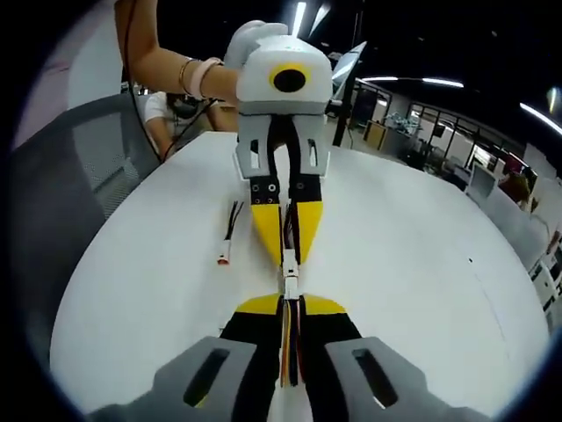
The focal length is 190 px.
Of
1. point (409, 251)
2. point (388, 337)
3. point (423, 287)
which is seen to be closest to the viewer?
point (388, 337)

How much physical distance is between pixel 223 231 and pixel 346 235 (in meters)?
0.147

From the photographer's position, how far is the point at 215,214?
21.3cm

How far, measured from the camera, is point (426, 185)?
1.594 feet

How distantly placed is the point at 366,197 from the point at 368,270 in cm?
17.5

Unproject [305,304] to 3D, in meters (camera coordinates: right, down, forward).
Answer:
(0.011, 0.054, 0.098)

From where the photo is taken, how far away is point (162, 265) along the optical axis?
141 millimetres

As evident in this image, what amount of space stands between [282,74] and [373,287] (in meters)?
0.204

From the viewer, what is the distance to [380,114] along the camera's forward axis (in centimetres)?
438.7

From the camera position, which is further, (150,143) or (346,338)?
(150,143)

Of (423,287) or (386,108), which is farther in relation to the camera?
(386,108)

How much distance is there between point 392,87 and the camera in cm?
393.6

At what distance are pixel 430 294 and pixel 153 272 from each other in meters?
0.301

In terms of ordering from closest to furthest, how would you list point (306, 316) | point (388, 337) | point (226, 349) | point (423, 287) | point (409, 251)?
point (226, 349) < point (306, 316) < point (388, 337) < point (423, 287) < point (409, 251)

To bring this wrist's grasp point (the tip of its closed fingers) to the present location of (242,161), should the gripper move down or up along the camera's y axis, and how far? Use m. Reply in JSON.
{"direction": "up", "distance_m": 0.098}

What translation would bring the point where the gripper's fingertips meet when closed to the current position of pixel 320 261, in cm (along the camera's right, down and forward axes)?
(2.3, -0.4, 5.5)

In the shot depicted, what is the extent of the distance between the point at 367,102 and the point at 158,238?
5713 millimetres

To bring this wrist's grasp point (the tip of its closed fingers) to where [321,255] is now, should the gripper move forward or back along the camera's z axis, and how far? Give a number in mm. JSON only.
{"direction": "forward", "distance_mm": 62}

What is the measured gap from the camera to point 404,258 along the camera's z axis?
7.89 inches

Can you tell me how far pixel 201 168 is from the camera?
30.5cm

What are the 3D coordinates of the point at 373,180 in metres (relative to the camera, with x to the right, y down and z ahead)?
(0.206, -0.073, 0.397)

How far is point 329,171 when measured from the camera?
0.382m

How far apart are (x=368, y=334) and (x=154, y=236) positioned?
0.765ft

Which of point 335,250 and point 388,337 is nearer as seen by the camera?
point 388,337

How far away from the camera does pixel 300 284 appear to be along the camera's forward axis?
0.157 meters

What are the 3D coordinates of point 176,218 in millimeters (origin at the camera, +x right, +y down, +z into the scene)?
(-131, 8, 195)

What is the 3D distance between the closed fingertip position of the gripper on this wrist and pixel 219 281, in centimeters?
7.1
